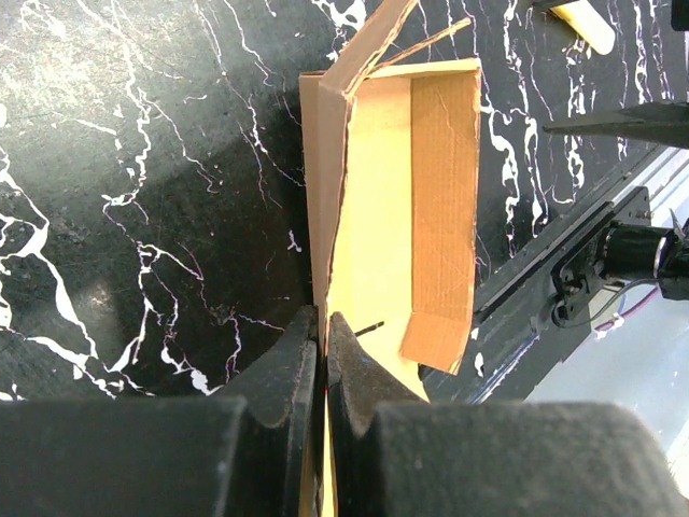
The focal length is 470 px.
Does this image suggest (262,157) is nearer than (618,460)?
No

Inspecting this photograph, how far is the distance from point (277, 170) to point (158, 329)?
0.377 ft

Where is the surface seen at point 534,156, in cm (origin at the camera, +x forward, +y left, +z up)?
(43.9, -17.6, 9.5)

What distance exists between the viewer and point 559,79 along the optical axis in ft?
1.452

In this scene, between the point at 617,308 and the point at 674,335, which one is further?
the point at 674,335

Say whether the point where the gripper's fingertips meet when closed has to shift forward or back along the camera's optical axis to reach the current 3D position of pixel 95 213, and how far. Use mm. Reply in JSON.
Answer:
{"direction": "forward", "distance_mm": 77}

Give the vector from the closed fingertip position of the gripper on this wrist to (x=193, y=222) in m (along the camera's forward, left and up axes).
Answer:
(0.107, 0.077, 0.039)

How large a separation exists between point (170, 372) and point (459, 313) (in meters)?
0.201

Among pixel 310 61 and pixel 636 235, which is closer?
pixel 310 61

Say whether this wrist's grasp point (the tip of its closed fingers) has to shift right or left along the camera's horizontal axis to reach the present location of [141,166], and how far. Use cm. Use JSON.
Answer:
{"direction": "left", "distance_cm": 9.7}

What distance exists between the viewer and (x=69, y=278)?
0.733 ft

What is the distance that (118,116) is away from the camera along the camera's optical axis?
22.6 cm

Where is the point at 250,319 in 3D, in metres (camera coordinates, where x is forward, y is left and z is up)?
(0.287, 0.059, -0.038)

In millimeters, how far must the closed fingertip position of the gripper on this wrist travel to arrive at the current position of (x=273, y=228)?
148

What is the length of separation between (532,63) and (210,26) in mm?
295

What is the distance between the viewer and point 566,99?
0.456 m

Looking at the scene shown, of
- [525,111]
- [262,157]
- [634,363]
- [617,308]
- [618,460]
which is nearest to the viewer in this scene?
[618,460]

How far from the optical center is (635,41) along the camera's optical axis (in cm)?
51.8

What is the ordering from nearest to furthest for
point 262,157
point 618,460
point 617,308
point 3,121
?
1. point 618,460
2. point 3,121
3. point 262,157
4. point 617,308

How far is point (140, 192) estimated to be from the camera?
0.237 m

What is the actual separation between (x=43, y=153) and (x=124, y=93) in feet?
0.157

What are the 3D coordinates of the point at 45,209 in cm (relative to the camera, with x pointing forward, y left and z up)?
(21.3, 14.1, 2.3)

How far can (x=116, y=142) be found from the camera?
227mm

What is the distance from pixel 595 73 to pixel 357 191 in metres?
0.333

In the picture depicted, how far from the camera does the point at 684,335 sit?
0.747 m

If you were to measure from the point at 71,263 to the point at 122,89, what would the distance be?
0.089 m

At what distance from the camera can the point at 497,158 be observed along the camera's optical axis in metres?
0.407
